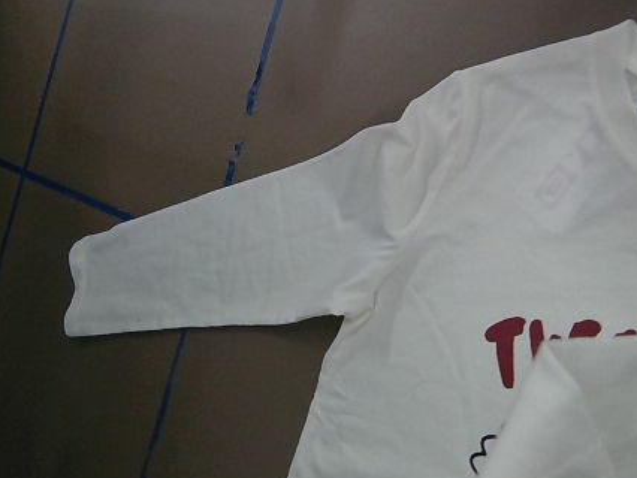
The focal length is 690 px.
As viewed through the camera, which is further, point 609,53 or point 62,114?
point 62,114

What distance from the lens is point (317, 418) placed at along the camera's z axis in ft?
1.896

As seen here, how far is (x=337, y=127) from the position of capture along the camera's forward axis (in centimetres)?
60.9

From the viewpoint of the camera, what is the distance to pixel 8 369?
91.8 centimetres

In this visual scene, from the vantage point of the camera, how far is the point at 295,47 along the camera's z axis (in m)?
0.658

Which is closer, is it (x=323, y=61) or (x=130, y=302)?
(x=323, y=61)

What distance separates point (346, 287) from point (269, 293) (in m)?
0.090

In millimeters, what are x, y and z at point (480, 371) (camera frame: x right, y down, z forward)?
(115, 94, 484)

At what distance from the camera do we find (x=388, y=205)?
559mm

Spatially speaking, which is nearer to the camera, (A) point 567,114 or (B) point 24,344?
(A) point 567,114

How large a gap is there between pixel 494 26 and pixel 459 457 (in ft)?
1.059

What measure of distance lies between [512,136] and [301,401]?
282 mm

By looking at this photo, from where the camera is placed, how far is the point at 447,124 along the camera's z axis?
1.748ft

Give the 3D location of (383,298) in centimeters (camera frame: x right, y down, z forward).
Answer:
(5.2, 4.7, 55.0)

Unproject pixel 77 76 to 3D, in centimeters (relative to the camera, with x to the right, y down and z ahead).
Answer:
(-30.5, -20.6, 91.0)

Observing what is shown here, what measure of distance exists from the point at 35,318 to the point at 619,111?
732 millimetres

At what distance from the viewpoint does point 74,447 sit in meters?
0.800

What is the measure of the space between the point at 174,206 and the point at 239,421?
239mm

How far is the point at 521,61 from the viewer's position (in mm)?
498

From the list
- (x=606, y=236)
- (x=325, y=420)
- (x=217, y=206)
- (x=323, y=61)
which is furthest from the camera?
(x=217, y=206)

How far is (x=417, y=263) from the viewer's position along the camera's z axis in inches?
20.96

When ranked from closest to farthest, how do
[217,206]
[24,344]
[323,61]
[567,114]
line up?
[567,114], [323,61], [217,206], [24,344]

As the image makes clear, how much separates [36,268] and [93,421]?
9.11 inches
